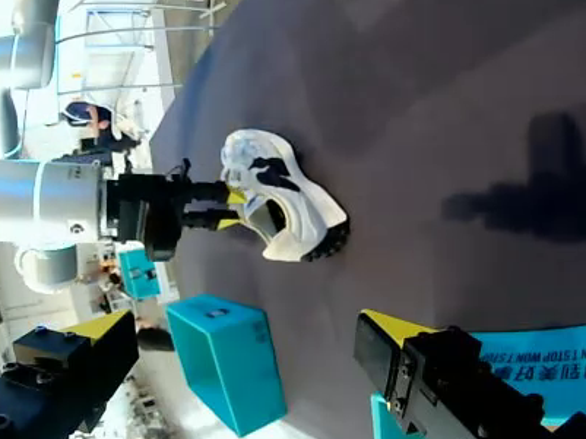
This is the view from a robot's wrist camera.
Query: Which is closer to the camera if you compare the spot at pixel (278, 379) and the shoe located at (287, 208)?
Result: It's the shoe located at (287, 208).
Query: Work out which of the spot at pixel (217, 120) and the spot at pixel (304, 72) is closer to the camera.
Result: Looks like the spot at pixel (304, 72).
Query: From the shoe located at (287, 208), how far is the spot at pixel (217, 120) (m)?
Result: roughly 0.381m
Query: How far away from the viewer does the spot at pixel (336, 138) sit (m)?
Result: About 0.426m from the camera.
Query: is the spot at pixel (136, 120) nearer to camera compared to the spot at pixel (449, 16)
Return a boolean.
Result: False
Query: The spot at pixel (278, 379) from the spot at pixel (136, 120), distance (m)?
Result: approx 3.975m
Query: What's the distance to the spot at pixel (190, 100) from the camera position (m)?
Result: That's 0.785m.
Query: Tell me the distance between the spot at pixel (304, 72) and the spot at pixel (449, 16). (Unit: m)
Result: Around 0.247m, point to point.
